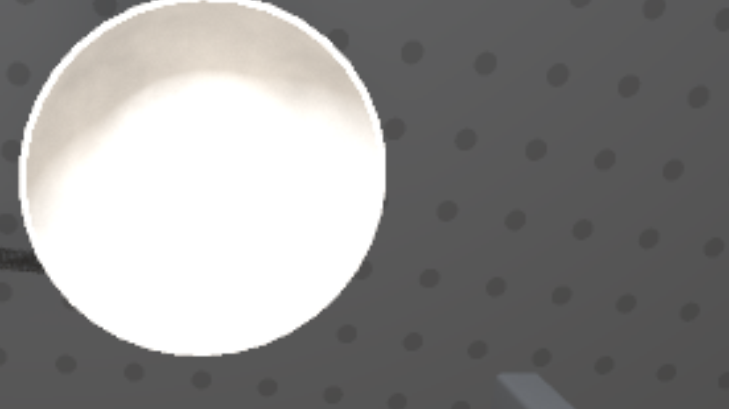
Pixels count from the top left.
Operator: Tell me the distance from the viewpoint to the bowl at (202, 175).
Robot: Somewhere near 39.0 cm.
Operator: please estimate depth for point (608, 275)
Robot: 46.9 cm from the camera.
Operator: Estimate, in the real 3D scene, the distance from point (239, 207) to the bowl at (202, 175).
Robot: approx 2.6 cm
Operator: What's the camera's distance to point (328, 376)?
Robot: 44.0 cm or so.
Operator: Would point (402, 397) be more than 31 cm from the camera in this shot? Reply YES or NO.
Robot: YES
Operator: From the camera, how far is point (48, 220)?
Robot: It's 34.5 cm away.
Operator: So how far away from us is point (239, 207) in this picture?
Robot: Depth: 39.9 cm.
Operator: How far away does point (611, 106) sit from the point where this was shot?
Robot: 44.4 cm.
